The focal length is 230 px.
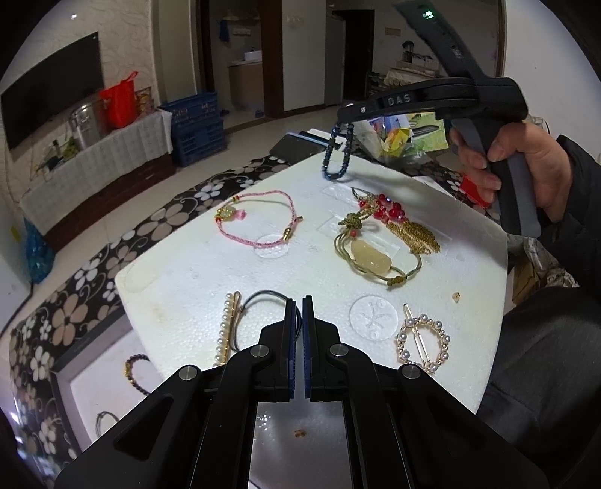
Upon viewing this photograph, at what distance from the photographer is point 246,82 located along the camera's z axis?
240.7 centimetres

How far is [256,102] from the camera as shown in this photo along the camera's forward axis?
2.529 meters

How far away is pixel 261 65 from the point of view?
200.2 centimetres

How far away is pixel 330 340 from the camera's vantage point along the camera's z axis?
8.7 centimetres

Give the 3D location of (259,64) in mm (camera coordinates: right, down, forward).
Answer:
(-496, -2227, 2119)

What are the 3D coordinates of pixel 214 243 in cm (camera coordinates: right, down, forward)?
(-7.4, -0.5, 19.0)

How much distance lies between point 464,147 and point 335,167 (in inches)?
6.80

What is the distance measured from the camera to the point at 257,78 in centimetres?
225.8

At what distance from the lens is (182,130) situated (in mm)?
1329

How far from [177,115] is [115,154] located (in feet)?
1.675

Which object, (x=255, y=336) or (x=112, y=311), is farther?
(x=112, y=311)

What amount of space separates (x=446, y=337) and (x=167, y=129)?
165.3 centimetres

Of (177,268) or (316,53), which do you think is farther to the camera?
(316,53)

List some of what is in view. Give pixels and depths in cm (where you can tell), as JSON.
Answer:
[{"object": "dark blue beaded bracelet", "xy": [338, 150]}, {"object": "red-beaded gold tassel ornament", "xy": [398, 218], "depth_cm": 20.8}, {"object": "white foam board", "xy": [188, 278], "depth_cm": 16.3}]

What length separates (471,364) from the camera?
0.110 metres

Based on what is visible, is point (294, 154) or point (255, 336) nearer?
point (255, 336)

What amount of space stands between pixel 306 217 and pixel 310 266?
59 mm

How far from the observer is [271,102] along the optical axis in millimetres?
2301
